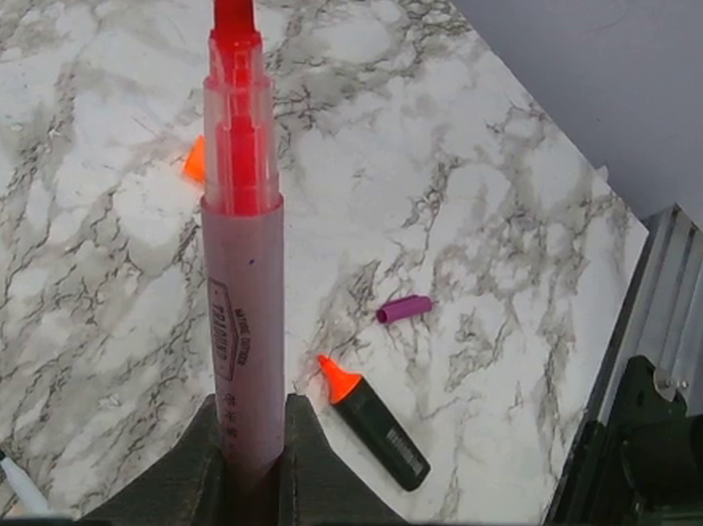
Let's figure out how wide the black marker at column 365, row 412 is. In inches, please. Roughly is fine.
1
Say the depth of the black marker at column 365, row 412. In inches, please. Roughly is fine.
14
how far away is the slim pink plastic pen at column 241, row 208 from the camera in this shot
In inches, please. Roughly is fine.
3
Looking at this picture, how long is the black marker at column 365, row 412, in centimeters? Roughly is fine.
10
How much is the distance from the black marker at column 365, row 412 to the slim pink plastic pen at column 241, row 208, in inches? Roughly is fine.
12
